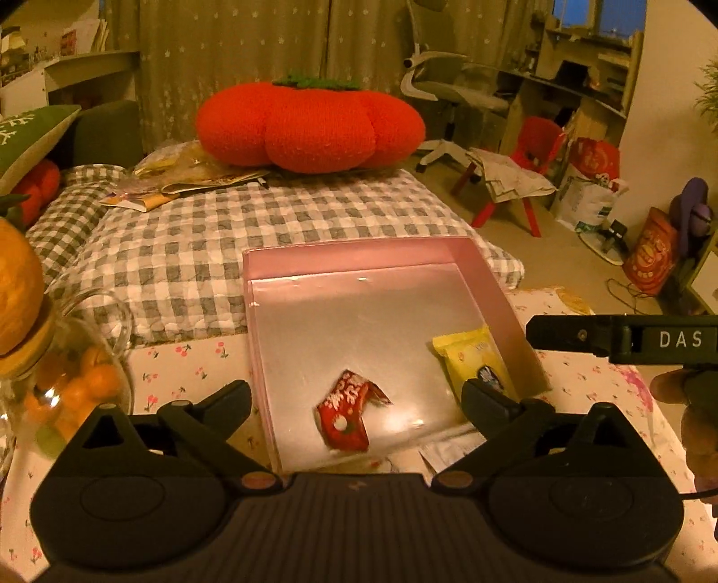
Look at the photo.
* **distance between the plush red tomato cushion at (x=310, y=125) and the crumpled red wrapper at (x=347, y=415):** 12.9 inches.
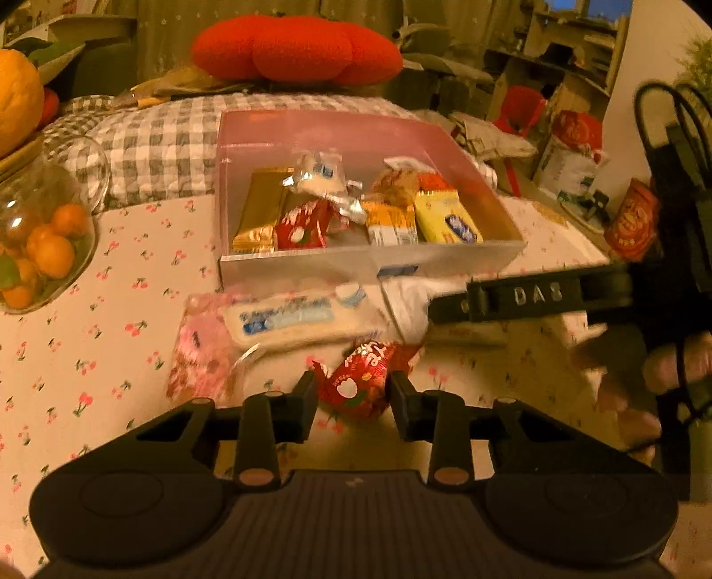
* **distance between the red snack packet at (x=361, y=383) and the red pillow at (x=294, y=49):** 17.0 inches.
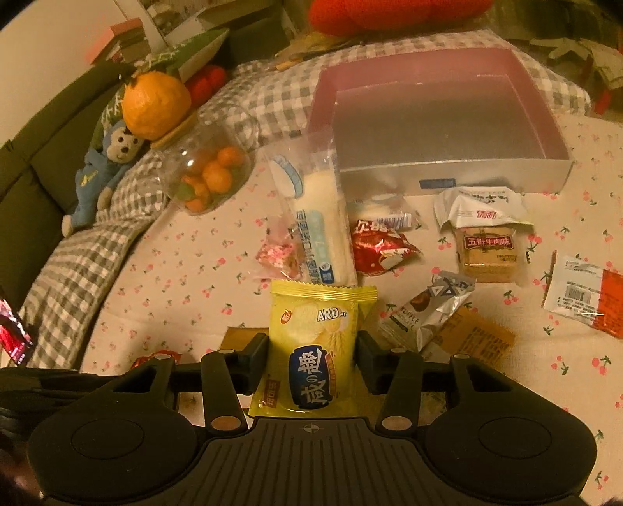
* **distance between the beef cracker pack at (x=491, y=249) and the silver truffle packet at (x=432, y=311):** 2.4 inches.
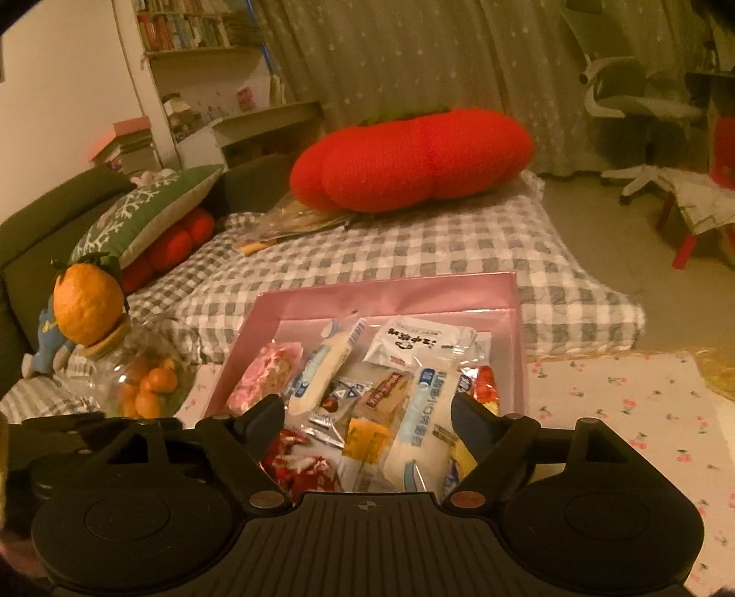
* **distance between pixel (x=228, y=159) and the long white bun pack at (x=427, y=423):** 57.8 inches.
